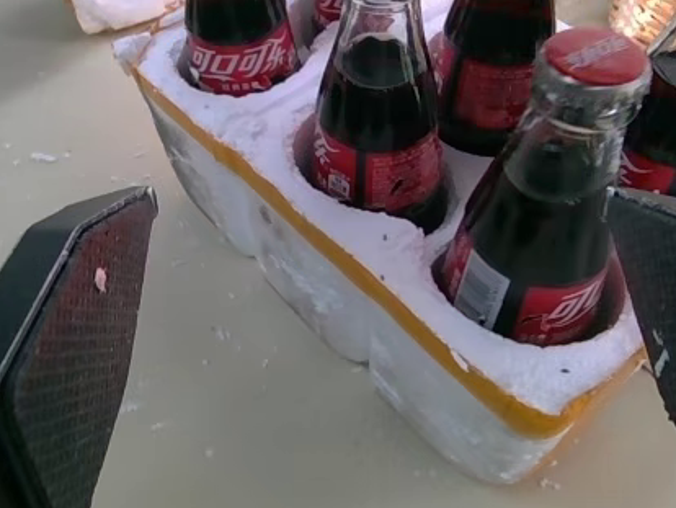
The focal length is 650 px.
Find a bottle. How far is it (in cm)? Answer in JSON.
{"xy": [524, 265], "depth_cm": 18.5}
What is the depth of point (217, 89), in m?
0.296
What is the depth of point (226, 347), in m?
0.319
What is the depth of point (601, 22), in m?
0.479
